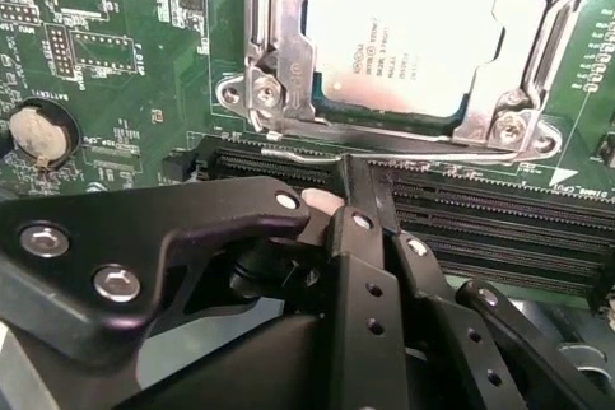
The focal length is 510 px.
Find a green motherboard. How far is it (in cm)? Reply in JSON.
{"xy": [105, 15], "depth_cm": 14.7}
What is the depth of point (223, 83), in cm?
15.3
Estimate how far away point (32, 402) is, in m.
0.065
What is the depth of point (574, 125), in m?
0.144
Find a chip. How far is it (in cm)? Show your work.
Pixel: (402, 41)
Edge pixels: (308, 12), (499, 35)
Size in the image = sqrt((499 - 308)^2 + (35 - 12)^2) = 192 px
Actual size: about 4.9 cm
Depth = focal length * actual size / size in the image = 510 * 4.9 / 192 = 13.0 cm
